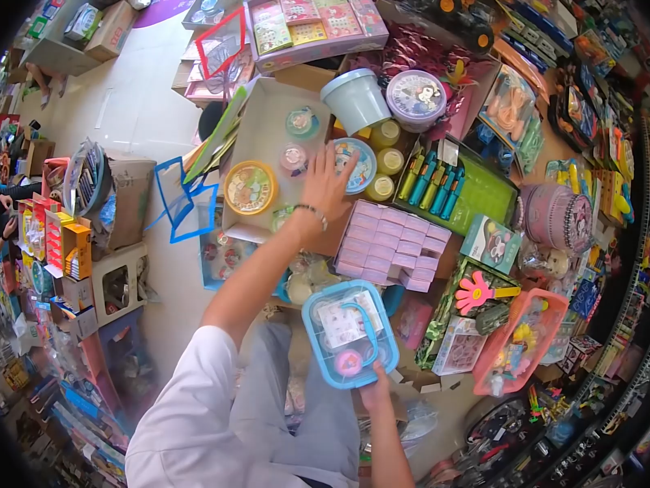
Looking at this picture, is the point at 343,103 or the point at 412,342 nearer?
the point at 343,103

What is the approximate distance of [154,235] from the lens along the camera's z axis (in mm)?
1097

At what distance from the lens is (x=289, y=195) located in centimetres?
65.6

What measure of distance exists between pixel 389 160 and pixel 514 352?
2.594 ft

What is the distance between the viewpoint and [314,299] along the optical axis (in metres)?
0.565

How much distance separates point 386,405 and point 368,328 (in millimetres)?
193

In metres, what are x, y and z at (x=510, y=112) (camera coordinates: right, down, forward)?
(0.525, -0.376, 0.492)

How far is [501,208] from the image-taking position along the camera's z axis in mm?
655

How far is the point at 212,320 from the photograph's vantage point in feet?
1.085

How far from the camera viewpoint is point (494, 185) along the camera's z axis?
656mm

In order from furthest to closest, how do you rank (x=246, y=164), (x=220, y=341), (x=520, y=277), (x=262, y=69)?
(x=520, y=277)
(x=246, y=164)
(x=262, y=69)
(x=220, y=341)

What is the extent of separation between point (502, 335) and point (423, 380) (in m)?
0.827

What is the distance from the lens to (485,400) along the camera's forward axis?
4.800ft

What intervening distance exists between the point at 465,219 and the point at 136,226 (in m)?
1.403

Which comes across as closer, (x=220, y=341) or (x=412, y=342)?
(x=220, y=341)

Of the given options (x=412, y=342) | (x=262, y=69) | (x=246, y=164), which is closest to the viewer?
(x=262, y=69)

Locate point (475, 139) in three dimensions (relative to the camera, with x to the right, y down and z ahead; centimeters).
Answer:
(44.7, -31.2, 60.2)

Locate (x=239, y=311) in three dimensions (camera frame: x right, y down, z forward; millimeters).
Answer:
(-127, 100, 346)

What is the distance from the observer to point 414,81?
0.436m

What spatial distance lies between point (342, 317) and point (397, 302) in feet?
1.222

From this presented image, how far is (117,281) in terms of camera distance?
1.012 metres

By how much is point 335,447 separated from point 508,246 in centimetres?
72.6
